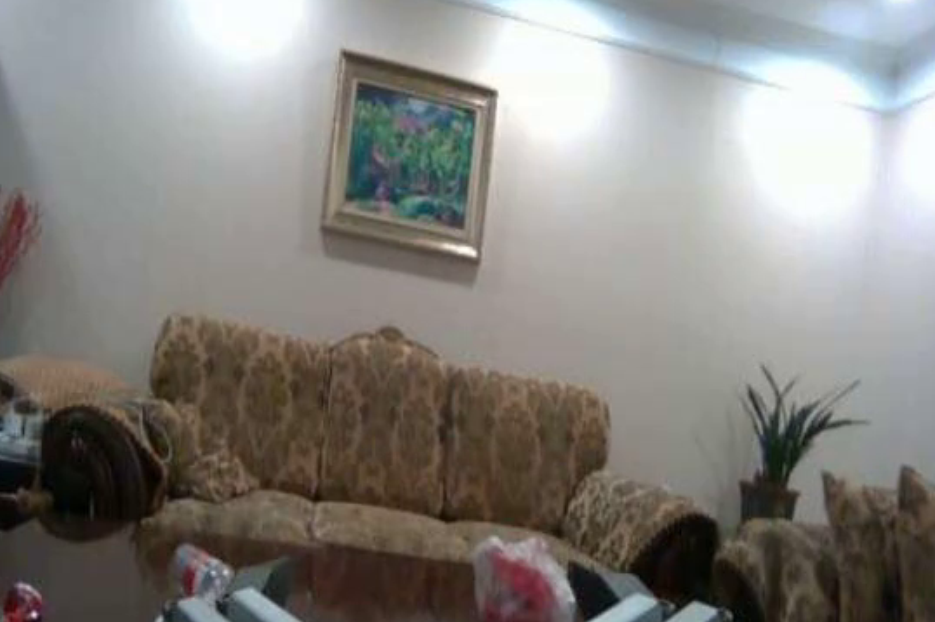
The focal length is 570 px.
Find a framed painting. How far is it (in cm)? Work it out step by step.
Location: (414, 131)
Edge pixels: (332, 147), (489, 164)
Size in the image = √((489 − 332)² + (164 − 147)²) = 158 px
Physical size ≈ 78.3 cm
Depth = focal length × physical size / size in the image = 570 × 78.3 / 158 = 282.5 cm
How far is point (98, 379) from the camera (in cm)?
232.4
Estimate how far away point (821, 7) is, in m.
2.901
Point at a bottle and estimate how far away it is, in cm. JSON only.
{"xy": [190, 562], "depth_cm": 99.6}
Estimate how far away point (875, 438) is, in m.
2.945
